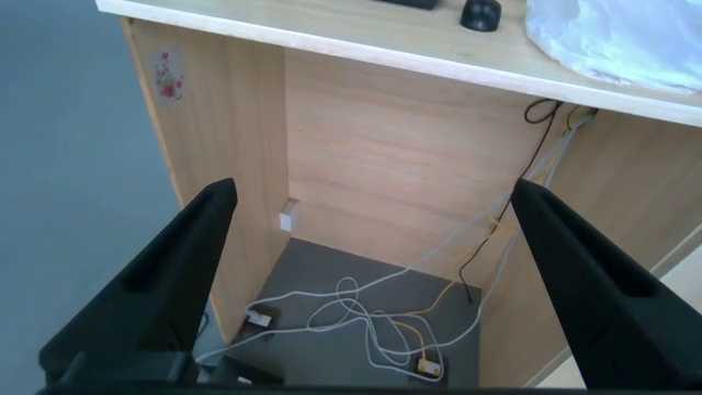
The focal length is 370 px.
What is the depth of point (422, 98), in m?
0.893
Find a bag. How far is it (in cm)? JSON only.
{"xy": [627, 42], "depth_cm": 37.8}
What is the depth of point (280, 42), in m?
0.397
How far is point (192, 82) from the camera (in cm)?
60.4
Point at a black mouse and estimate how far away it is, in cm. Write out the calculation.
Location: (476, 23)
Edges: (462, 15), (500, 15)
Span in the image = 500 - 462 = 38 px
Actual span ~ 4.8 cm
Distance from the camera = focal length * actual span / span in the image = 370 * 4.8 / 38 = 46.7 cm
